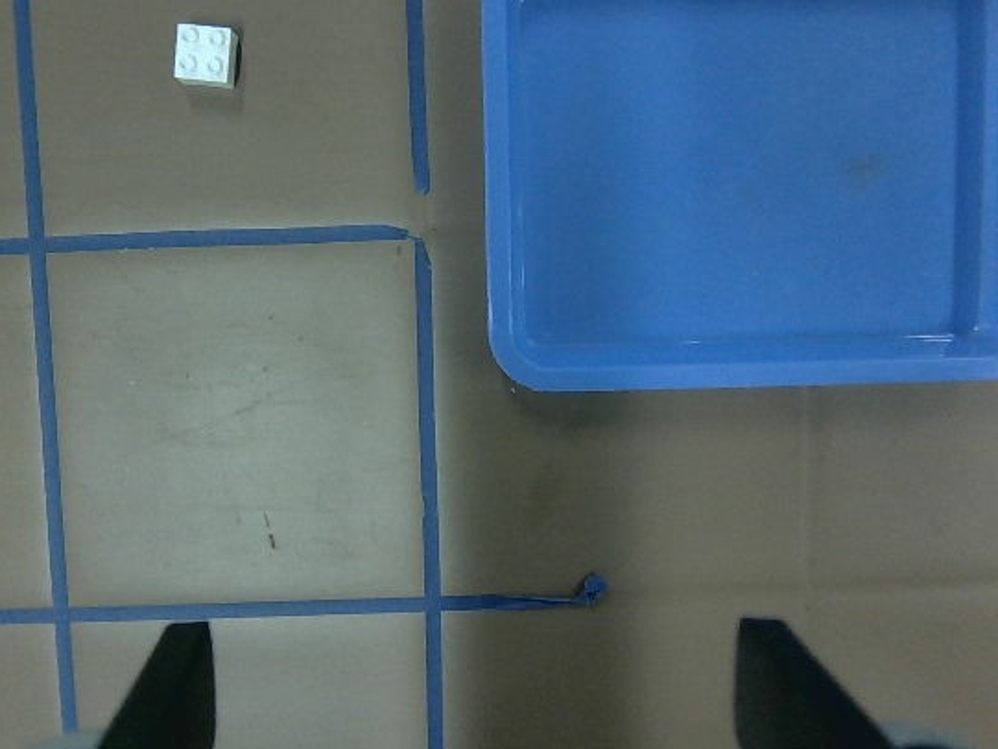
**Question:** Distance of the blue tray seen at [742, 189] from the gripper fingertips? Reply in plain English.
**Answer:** Straight-line range from the fingertips to the blue tray seen at [742, 189]: 43.5 centimeters.

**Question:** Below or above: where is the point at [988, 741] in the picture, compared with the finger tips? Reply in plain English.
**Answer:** In the picture, the point at [988, 741] is below the finger tips.

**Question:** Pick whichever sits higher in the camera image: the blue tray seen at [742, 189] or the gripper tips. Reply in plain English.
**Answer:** The blue tray seen at [742, 189] is higher in the camera image.

